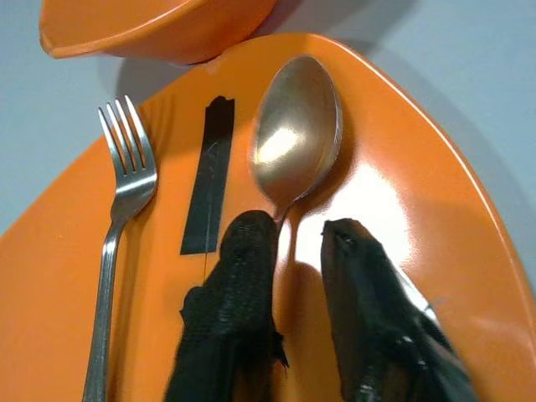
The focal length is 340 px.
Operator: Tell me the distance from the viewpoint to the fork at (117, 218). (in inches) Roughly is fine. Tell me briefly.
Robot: The range from the camera to the fork at (117, 218) is 6 inches.
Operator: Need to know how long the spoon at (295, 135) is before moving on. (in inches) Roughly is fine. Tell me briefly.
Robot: The span of the spoon at (295, 135) along its longest direction is 2 inches.
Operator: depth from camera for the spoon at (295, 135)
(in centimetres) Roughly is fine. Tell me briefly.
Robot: The distance from the camera to the spoon at (295, 135) is 11 centimetres.
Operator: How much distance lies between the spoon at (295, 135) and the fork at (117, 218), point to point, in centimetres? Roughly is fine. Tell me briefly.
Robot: The 3D distance between the spoon at (295, 135) and the fork at (117, 218) comes to 9 centimetres.
